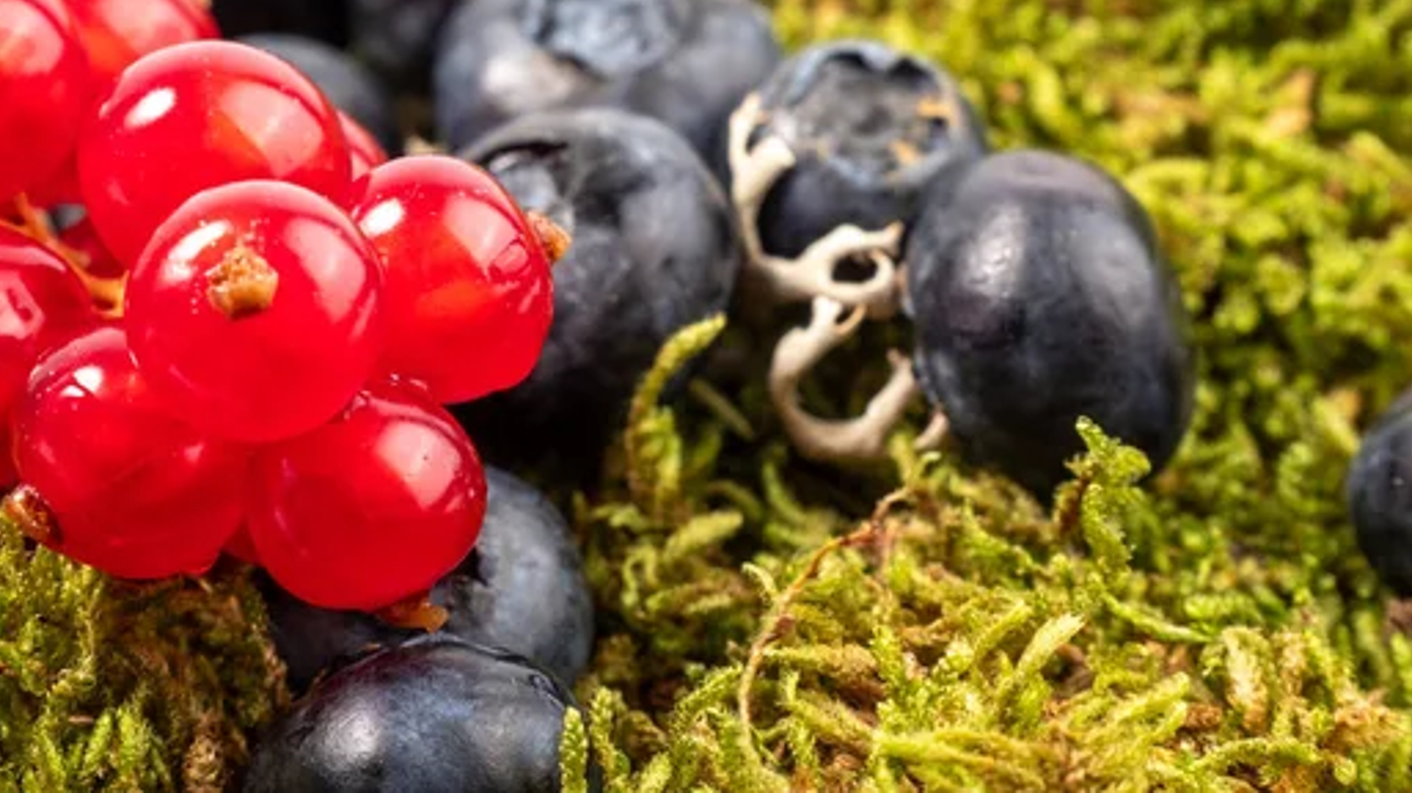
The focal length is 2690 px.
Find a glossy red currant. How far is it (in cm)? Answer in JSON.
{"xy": [202, 136], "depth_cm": 9.3}
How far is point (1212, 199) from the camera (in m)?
0.12
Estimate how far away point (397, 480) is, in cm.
9.2
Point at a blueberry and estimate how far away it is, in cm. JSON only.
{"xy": [604, 273], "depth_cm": 10.7}
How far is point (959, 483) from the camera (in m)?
0.11
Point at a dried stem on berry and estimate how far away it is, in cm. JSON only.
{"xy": [818, 254], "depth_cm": 11.3}
